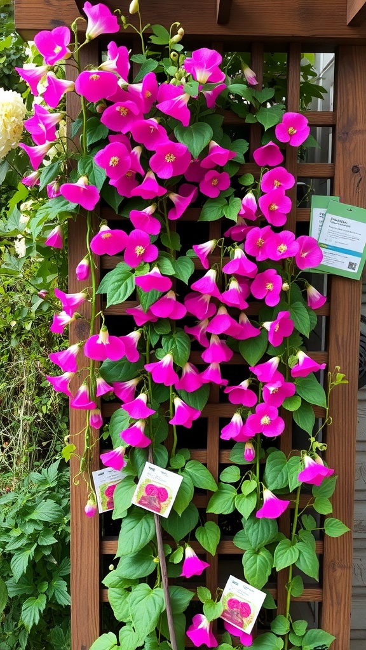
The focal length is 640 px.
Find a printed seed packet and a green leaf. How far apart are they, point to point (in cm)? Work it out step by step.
Printed seed packet: at (241, 603), depth ≈ 122.0 cm
Green leaf: at (146, 608), depth ≈ 115.5 cm
Difference across the image ≈ 17.8 cm
Depth difference = 122.0 − 115.5 = 6.5 cm
Distance = √(difference across the image² + depth difference²) = √(17.8² + 6.5²) = 18.9 cm
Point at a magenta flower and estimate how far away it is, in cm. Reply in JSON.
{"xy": [174, 103], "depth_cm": 107.9}
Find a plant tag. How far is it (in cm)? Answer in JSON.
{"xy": [157, 489], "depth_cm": 118.4}
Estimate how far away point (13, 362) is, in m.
1.635
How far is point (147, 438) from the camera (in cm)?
116.9
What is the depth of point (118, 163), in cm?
111.7
